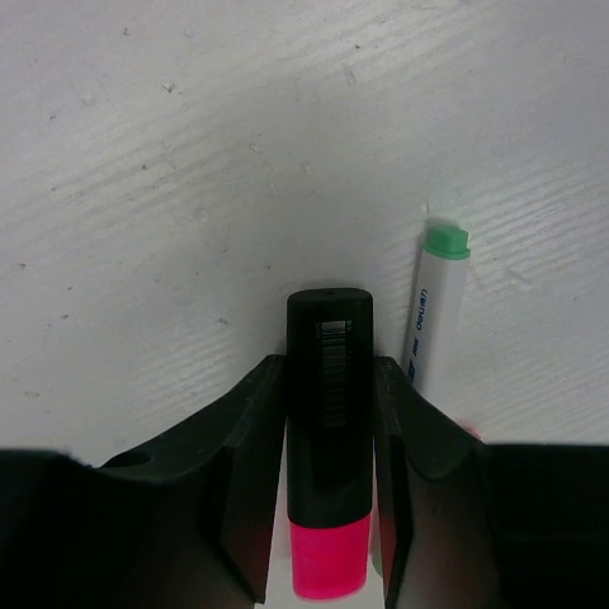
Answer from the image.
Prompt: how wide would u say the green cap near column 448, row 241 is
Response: 1.1 cm

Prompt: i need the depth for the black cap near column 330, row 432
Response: 14.1 cm

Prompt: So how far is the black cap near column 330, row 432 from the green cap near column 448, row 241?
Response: 6.3 cm

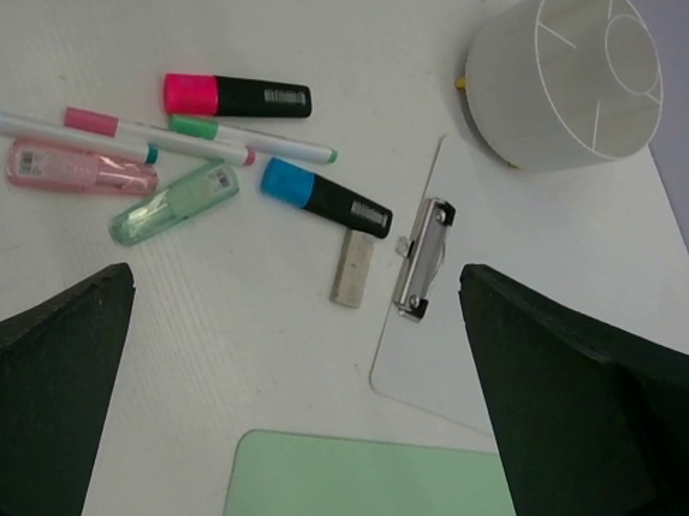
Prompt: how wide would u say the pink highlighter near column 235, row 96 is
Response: 2.6 cm

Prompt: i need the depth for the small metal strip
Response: 40.1 cm

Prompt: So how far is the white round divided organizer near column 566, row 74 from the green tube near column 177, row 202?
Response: 30.4 cm

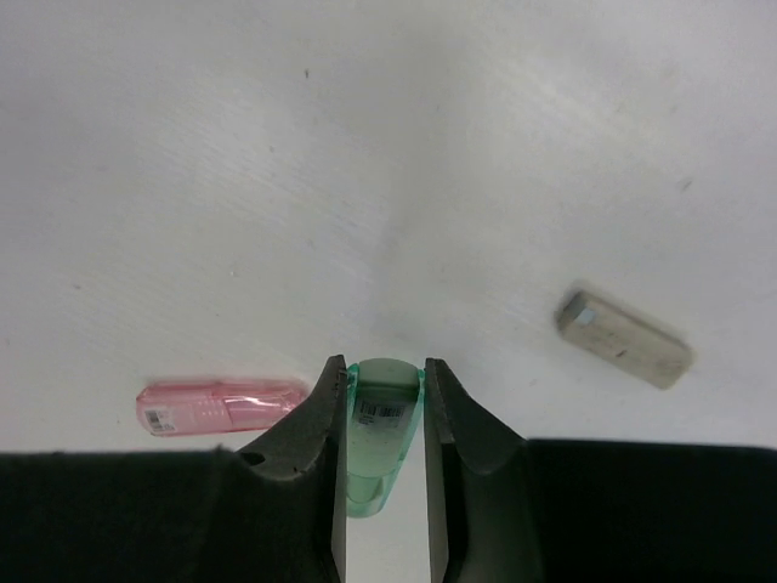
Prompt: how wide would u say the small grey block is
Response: 2.3 cm

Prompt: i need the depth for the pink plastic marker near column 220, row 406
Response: 22.8 cm

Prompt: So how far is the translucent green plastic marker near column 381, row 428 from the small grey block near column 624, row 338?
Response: 11.0 cm

